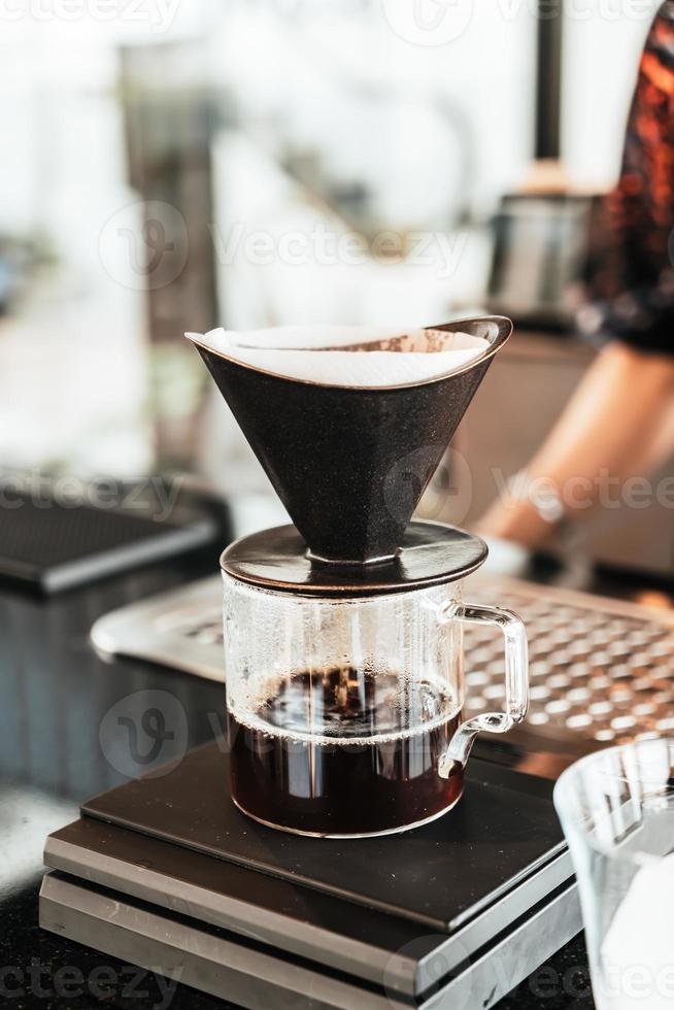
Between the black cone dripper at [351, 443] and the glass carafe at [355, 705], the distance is 10.3 cm.
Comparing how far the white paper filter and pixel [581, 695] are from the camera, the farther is pixel [581, 695].
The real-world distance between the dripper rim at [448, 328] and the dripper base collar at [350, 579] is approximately 12.4 cm.
